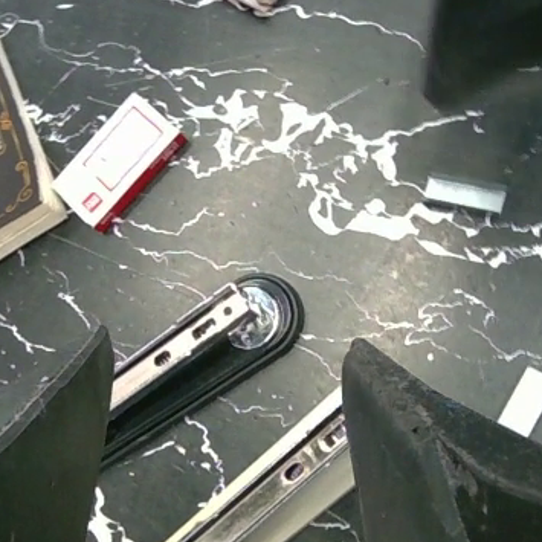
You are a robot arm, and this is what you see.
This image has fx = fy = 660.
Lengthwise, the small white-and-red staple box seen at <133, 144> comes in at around 6.8 cm.
